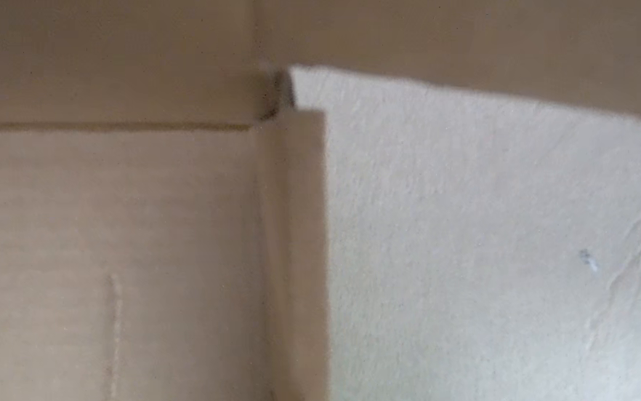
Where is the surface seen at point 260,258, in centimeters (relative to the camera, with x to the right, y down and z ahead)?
(-1.5, 1.4, 12.6)

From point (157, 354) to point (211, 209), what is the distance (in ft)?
0.122

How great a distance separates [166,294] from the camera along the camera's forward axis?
0.411 feet

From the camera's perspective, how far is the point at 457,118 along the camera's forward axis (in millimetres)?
129

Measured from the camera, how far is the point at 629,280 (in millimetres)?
129

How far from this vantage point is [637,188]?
13.0 cm

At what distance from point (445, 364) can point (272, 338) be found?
46 millimetres

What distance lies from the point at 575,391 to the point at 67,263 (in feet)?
0.446

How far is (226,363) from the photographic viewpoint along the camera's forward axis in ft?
0.409

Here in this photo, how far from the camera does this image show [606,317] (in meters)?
0.128

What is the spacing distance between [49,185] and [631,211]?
5.94 inches

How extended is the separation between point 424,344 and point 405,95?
6.1 cm

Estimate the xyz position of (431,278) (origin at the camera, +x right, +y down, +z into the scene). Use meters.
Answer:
(0.029, 0.019, 0.127)

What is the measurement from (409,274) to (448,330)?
0.017 m

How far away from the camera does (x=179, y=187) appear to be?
12.7 centimetres

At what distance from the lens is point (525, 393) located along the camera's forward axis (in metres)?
0.127

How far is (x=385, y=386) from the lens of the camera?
126mm

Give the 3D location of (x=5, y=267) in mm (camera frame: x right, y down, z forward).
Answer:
(-79, 16, 124)
